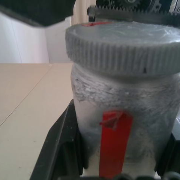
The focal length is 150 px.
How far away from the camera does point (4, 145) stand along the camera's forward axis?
0.276 m

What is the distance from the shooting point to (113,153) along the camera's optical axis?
0.058 metres

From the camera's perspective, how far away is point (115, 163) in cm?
6.1

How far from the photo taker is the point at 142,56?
0.163 feet

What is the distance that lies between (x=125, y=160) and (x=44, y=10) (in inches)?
3.14

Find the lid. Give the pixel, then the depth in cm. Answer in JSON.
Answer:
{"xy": [131, 46], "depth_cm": 4.9}

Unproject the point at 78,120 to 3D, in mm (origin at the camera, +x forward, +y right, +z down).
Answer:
(63, -5, 13)

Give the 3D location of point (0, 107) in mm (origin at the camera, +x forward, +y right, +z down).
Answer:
(386, -226, 43)

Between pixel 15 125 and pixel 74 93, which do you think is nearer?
pixel 74 93

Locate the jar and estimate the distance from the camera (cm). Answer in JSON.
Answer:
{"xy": [126, 109], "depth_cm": 5.4}

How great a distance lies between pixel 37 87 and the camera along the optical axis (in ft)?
1.571

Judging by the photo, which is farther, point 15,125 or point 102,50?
point 15,125

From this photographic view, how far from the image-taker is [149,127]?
5.4 cm

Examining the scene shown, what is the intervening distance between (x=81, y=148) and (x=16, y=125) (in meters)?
0.301

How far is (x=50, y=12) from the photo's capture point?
0.261 feet

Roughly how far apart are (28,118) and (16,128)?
0.035m

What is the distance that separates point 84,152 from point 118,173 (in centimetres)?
1.8

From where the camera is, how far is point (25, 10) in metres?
0.063
